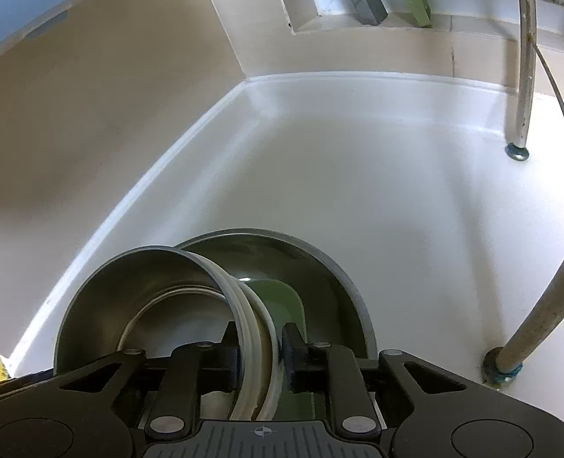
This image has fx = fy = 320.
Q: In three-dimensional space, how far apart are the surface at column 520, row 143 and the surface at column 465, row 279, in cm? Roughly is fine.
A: The actual distance between the surface at column 520, row 143 and the surface at column 465, row 279 is close to 18 cm.
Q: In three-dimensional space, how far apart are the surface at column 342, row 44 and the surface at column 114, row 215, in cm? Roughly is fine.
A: The actual distance between the surface at column 342, row 44 and the surface at column 114, row 215 is close to 33 cm.
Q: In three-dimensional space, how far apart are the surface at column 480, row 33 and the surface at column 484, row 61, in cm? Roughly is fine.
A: The actual distance between the surface at column 480, row 33 and the surface at column 484, row 61 is close to 3 cm.
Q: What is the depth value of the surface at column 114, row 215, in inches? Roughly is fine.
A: The distance from the camera to the surface at column 114, row 215 is 13 in.
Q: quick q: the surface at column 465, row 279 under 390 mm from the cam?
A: yes
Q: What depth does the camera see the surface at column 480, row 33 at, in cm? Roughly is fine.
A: In this image, the depth of the surface at column 480, row 33 is roughly 26 cm.
